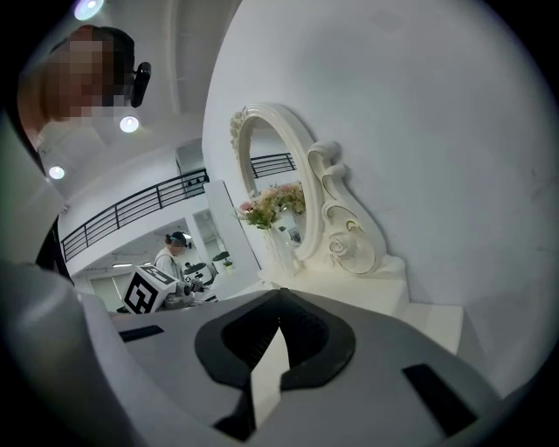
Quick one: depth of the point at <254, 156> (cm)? 62.9
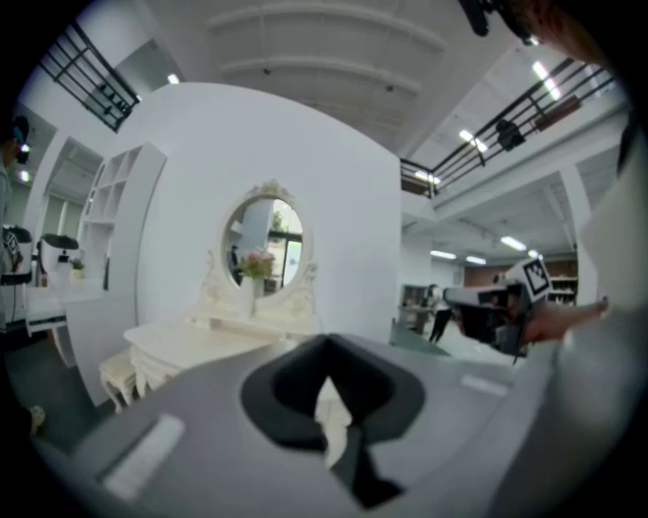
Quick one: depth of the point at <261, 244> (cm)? 83.3
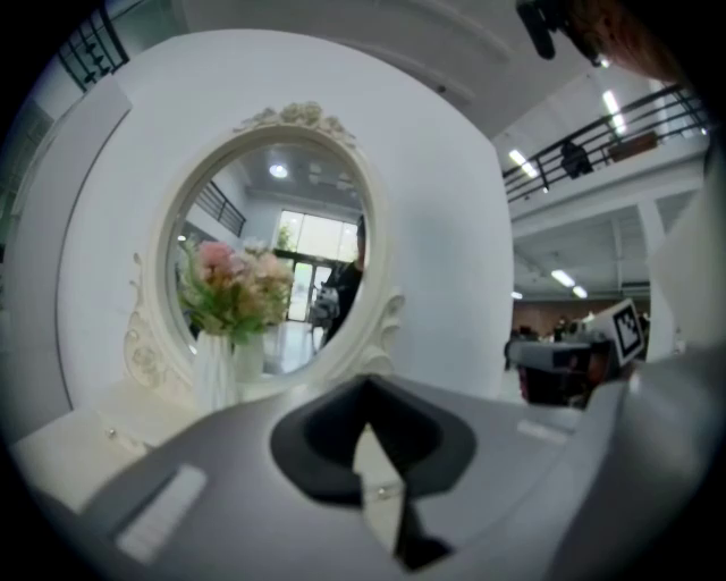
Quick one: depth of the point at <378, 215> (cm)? 33.2
